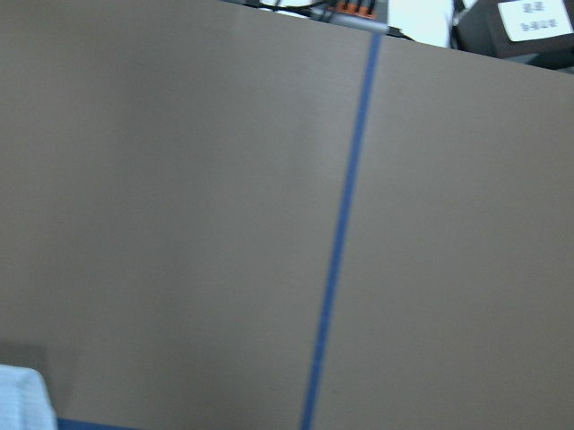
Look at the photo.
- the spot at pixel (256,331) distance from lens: 35.6 centimetres
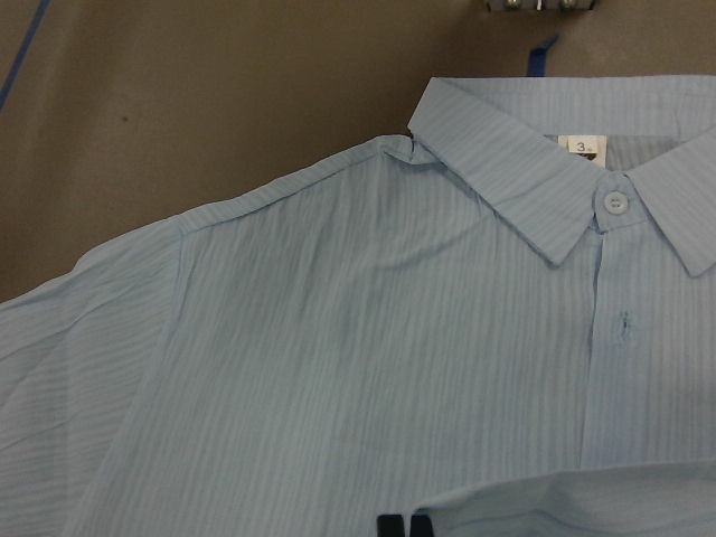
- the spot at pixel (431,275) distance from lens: 28.4 centimetres
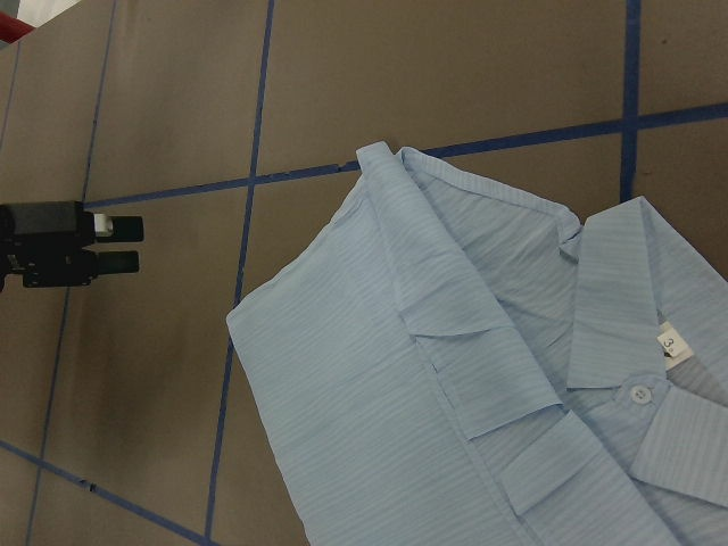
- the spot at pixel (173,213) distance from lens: 68.1 centimetres
